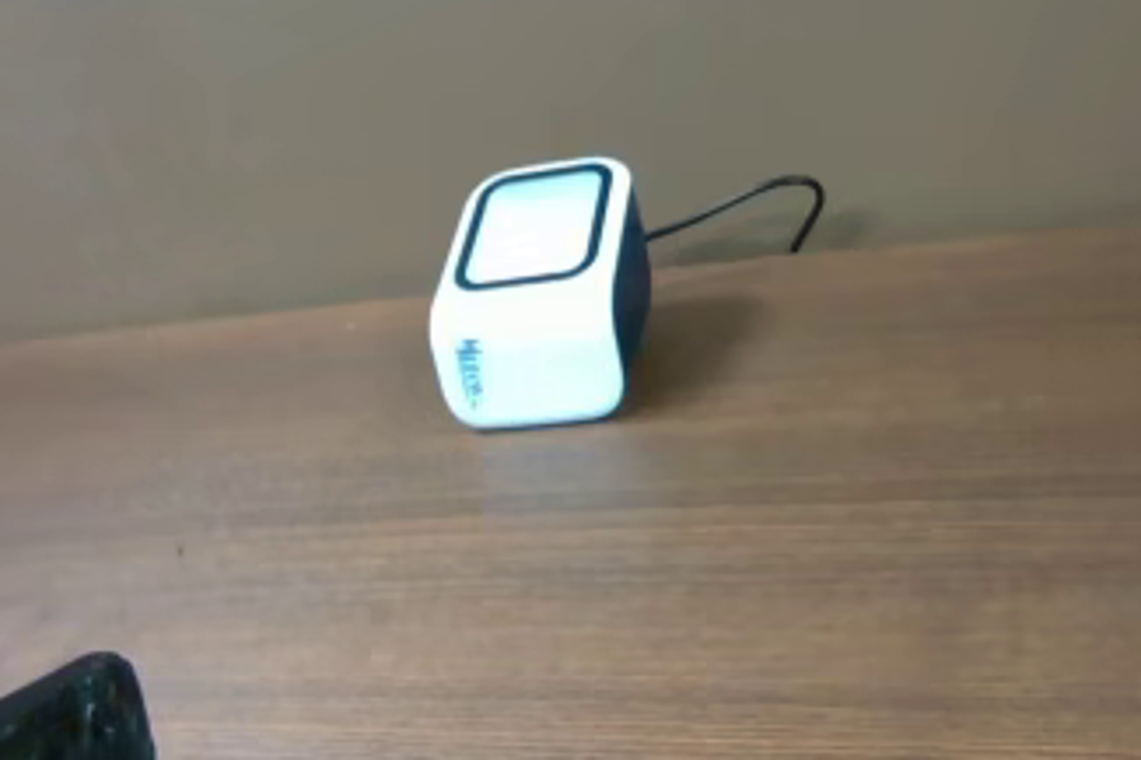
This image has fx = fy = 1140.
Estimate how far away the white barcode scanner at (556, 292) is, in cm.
53.3
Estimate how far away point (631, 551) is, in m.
0.432
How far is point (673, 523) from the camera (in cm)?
44.3
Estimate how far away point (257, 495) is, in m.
0.534
